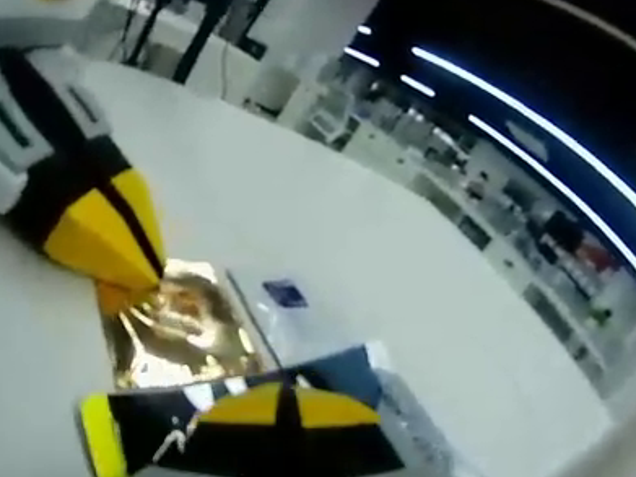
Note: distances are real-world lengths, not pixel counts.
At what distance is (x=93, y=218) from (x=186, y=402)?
0.075 meters

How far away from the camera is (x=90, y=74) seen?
0.986ft

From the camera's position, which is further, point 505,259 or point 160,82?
point 505,259

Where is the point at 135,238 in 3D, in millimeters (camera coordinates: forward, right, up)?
(130, -77, 0)

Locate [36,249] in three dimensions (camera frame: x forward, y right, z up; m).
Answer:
(0.110, -0.120, -0.005)

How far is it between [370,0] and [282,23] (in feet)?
4.678

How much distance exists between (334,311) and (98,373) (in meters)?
0.148

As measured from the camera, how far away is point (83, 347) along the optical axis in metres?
0.096

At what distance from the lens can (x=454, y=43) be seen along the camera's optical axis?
411.1 cm

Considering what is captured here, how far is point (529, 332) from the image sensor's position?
0.527 m

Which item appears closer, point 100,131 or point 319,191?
point 100,131

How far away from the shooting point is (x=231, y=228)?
0.729 ft

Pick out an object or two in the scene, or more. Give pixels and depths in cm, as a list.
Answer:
- gold sachet (176, 331): 12.9 cm

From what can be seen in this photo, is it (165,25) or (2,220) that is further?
(165,25)

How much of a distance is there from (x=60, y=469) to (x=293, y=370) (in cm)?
10.8

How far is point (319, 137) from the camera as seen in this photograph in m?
3.440

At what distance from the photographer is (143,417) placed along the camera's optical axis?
0.293ft

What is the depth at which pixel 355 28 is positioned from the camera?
14.427 ft
